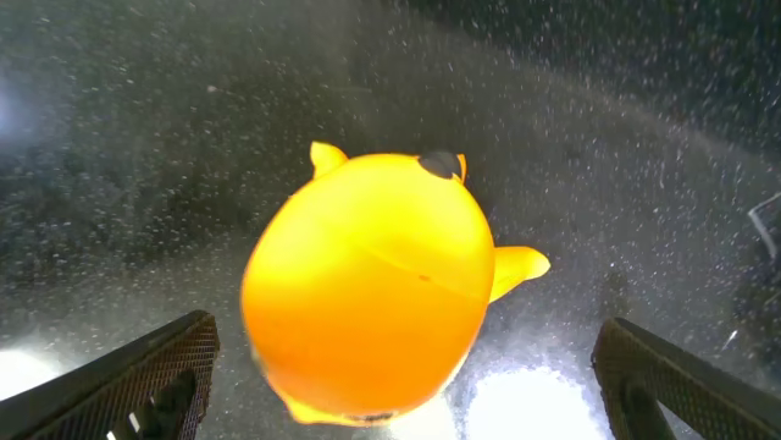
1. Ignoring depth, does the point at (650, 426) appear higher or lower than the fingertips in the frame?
lower
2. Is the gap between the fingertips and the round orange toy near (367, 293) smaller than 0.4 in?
no
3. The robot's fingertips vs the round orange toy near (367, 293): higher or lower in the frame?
lower
